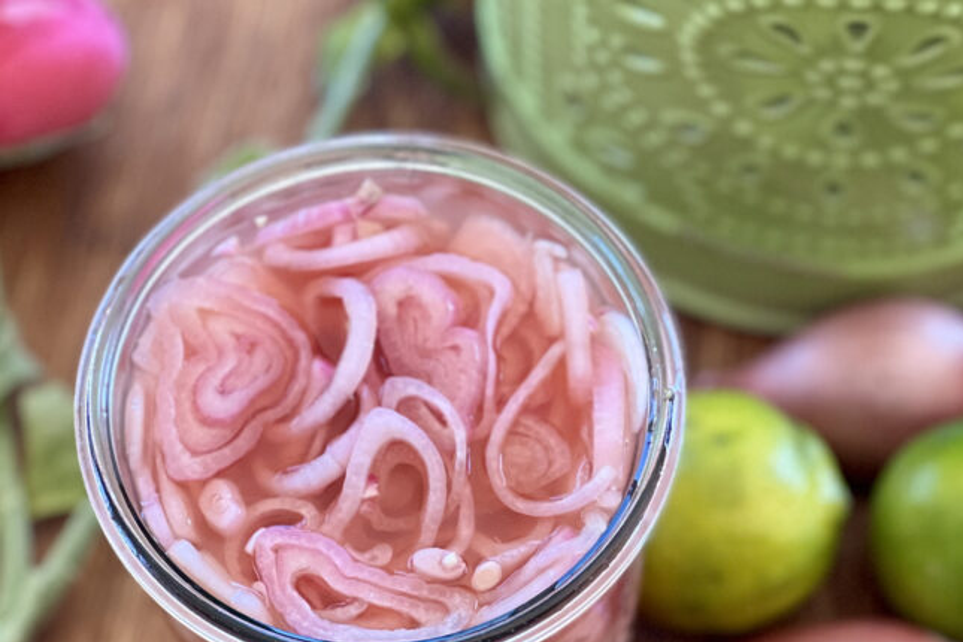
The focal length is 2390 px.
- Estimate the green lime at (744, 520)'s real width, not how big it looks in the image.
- Close to 48 millimetres.
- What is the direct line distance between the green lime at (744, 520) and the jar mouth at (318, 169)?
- It comes to 113 millimetres.
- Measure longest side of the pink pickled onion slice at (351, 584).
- I'd say 37 millimetres.
